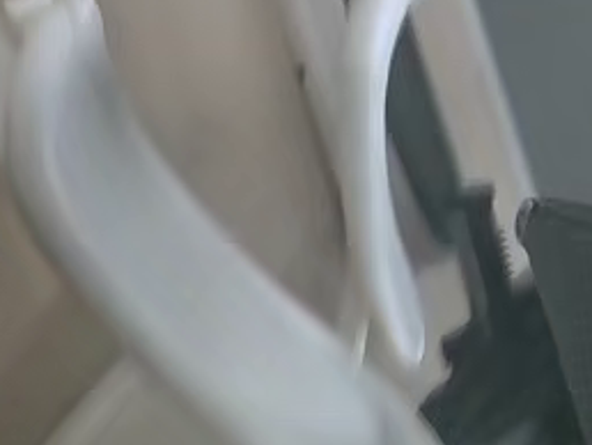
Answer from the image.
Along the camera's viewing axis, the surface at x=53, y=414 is 14.1 centimeters out.
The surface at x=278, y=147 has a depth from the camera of 29.0 centimeters.
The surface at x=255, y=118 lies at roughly 28.1 centimeters from the camera.
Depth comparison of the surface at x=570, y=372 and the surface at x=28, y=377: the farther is the surface at x=28, y=377.
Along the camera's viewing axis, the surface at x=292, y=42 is 33.0 centimeters out.
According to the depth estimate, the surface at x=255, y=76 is 29.2 centimeters from the camera.
